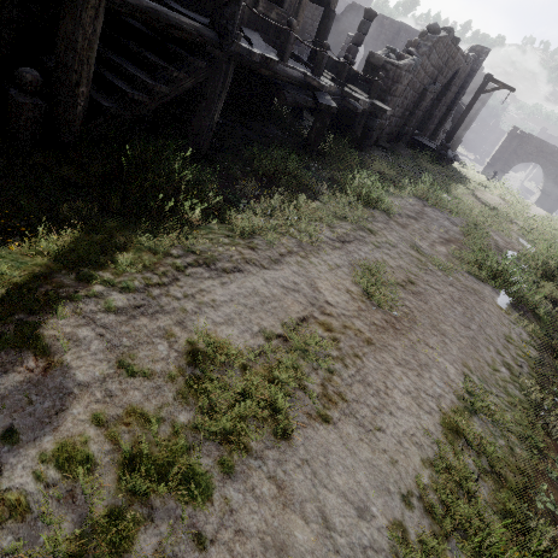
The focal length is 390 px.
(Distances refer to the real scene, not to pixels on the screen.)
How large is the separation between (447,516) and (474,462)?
78 centimetres

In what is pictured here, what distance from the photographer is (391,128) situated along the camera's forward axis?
16.7 m

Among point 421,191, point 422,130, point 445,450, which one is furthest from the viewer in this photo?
point 422,130

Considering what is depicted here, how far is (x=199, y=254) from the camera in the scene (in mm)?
4517

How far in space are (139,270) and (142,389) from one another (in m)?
1.36

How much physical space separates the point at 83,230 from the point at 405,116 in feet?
56.3

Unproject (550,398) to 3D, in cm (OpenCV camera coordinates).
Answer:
(363, 157, 518)

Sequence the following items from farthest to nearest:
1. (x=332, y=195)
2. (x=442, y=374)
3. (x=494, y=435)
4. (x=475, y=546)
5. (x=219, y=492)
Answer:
1. (x=332, y=195)
2. (x=442, y=374)
3. (x=494, y=435)
4. (x=475, y=546)
5. (x=219, y=492)

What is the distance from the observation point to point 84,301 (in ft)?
10.9

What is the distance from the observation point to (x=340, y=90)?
996 centimetres

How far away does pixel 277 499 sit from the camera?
2715 millimetres

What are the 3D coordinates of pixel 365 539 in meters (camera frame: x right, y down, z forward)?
(0.59, 1.73, 2.72)

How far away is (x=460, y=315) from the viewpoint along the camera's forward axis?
6.10 m

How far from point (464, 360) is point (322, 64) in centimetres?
722

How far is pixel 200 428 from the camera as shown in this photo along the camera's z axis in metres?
2.93

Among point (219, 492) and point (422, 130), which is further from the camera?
point (422, 130)

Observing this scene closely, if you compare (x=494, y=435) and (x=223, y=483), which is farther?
(x=494, y=435)

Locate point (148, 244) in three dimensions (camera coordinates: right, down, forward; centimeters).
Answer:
(-147, -42, 441)

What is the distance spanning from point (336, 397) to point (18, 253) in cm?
321

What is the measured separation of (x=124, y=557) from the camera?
2195mm

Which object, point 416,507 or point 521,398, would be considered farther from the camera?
point 521,398

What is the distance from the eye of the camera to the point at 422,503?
10.3ft

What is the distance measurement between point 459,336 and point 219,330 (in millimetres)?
3675
